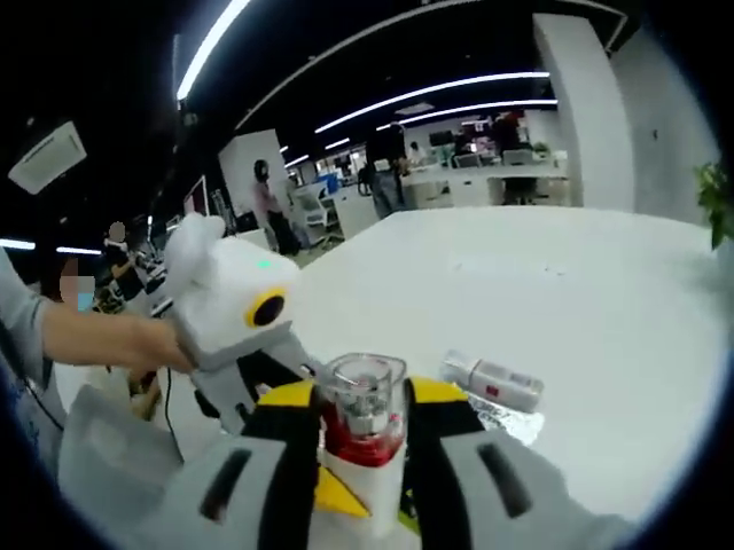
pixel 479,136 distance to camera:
359.3 centimeters.
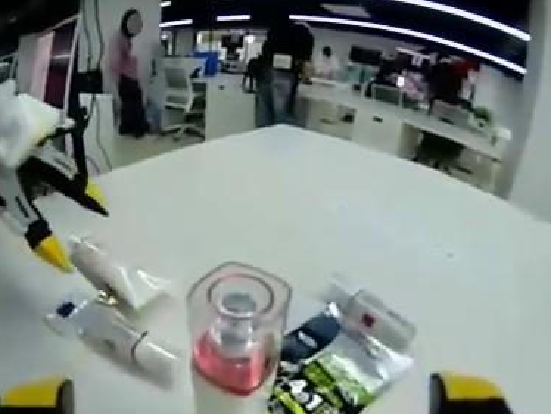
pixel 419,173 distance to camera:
89.8 centimeters.
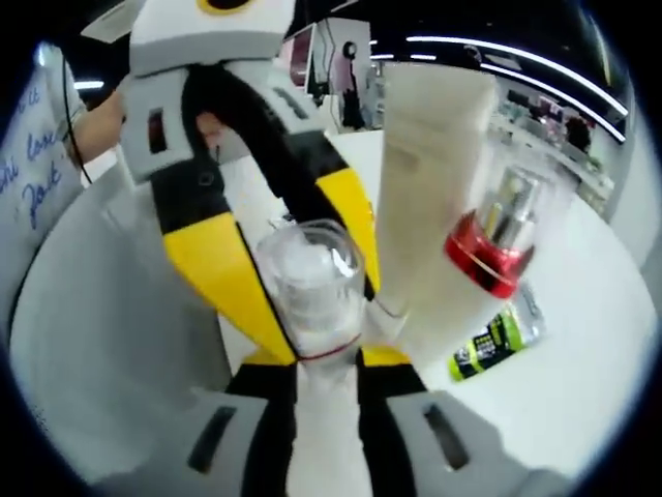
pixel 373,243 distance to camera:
7.8 centimeters.
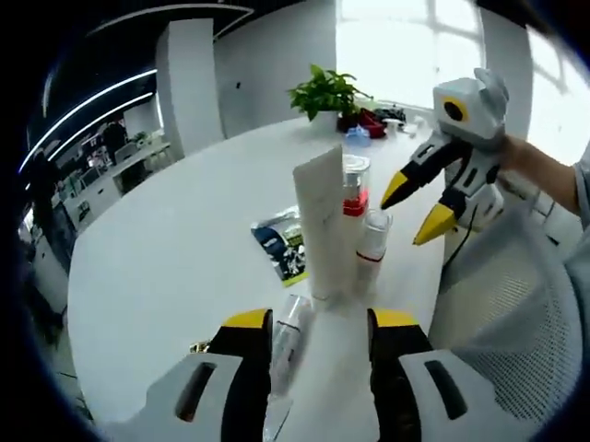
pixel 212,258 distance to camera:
30.4 centimeters.
